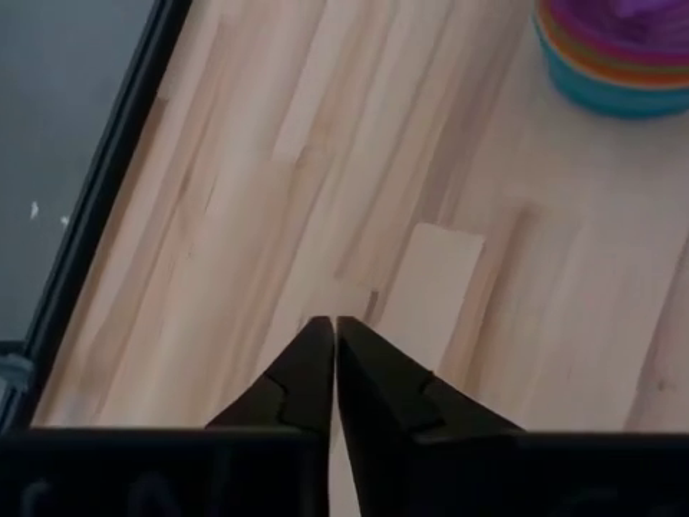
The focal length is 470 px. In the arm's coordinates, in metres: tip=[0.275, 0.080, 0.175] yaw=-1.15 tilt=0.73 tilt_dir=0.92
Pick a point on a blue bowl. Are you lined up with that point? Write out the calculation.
Blue bowl: pixel (619, 101)
Spot straight below the gripper: (440, 373)
Error right in the image ≈ 0.104 m
Error up in the image ≈ 0.133 m
Image right, in the arm's axes = (cos(yaw), sin(yaw)) = (cos(-1.15), sin(-1.15)) = (0.408, -0.913)
Image up, in the arm's axes = (-sin(yaw), cos(yaw)) = (0.913, 0.408)
Move = error right × image right + error up × image up = 0.104 × (0.408, -0.913) + 0.133 × (0.913, 0.408) = (0.164, -0.041) m
New position = tip + move = (0.275, 0.080) + (0.164, -0.041) = (0.439, 0.039) m
Distance to move = √(0.164² + (-0.041)²) = 0.169 m
Lined up (within 0.02 m)? 0.169 ≥ 0.02, so no
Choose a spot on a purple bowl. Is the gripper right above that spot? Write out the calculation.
Purple bowl: pixel (666, 33)
Spot straight below the gripper: (440, 373)
Error right in the image ≈ 0.113 m
Error up in the image ≈ 0.133 m
Image right, in the arm's axes = (cos(yaw), sin(yaw)) = (cos(-1.15), sin(-1.15)) = (0.408, -0.913)
Image up, in the arm's axes = (-sin(yaw), cos(yaw)) = (0.913, 0.408)
Move = error right × image right + error up × image up = 0.113 × (0.408, -0.913) + 0.133 × (0.913, 0.408) = (0.168, -0.049) m
New position = tip + move = (0.275, 0.080) + (0.168, -0.049) = (0.443, 0.031) m
Distance to move = √(0.168² + (-0.049)²) = 0.175 m
Lined up (within 0.02 m)? 0.175 ≥ 0.02, so no
